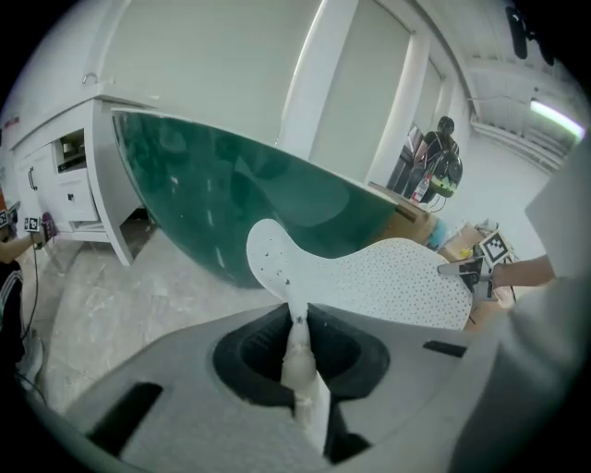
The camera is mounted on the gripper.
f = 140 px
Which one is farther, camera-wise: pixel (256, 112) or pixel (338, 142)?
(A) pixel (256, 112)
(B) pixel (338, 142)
B
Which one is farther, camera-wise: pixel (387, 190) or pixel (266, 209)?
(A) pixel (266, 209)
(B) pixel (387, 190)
B
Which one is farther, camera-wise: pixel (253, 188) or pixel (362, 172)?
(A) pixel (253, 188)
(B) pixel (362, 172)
B
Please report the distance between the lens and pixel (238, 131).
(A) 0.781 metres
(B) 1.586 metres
A
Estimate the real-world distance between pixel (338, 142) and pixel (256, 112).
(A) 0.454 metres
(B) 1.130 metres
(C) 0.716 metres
C
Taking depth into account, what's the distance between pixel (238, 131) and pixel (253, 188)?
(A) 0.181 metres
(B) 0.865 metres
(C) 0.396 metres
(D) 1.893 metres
B
